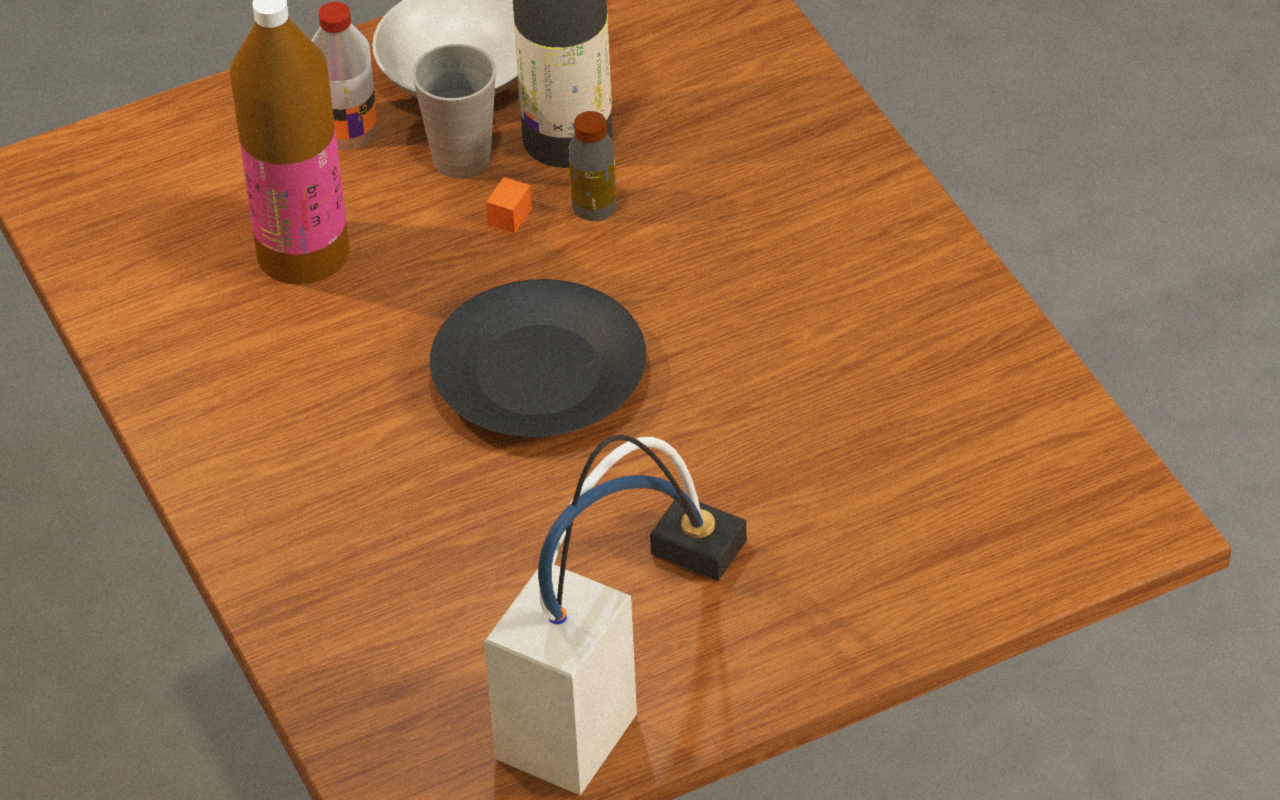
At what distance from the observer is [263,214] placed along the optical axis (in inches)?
138.50

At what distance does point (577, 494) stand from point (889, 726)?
134.7 cm

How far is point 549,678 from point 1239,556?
1.59 m

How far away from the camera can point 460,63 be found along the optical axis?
3.64 meters

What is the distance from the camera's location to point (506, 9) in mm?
3781

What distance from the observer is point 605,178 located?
358.3 centimetres

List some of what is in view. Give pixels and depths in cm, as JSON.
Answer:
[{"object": "cup", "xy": [457, 107], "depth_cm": 358.1}]

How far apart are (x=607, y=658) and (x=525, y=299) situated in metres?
0.53

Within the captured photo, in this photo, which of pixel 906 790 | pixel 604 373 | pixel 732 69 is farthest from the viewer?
pixel 906 790

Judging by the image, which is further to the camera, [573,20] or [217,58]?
[217,58]

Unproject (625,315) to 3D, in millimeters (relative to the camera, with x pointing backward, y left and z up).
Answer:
(-3504, 13, 78)

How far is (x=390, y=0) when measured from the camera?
203.10 inches

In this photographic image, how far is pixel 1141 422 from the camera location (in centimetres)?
459.6

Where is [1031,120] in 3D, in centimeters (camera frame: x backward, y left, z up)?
(-496.1, -50.9, 36.4)

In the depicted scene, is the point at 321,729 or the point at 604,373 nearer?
the point at 321,729

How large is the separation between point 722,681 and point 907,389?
1.233 ft

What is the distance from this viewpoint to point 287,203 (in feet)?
11.47

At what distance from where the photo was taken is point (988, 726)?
168.88 inches
